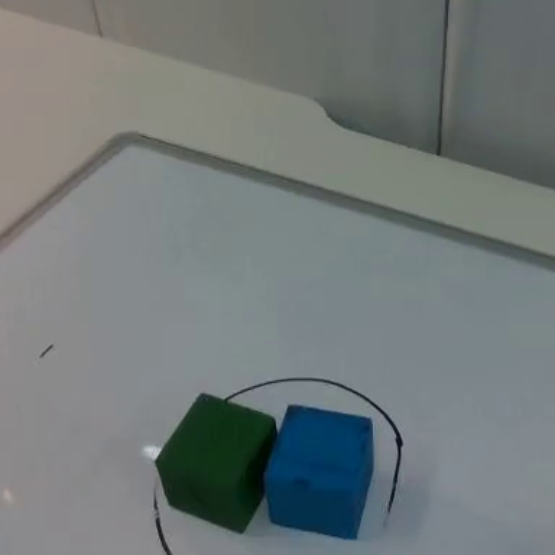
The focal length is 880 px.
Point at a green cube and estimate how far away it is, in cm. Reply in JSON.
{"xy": [211, 464], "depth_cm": 48.0}
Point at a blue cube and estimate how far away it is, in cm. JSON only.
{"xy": [320, 467], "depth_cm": 47.4}
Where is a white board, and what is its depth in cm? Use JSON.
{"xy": [175, 279], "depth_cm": 66.0}
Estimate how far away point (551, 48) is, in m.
0.701
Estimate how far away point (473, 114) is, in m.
0.782
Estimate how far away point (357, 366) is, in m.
0.593
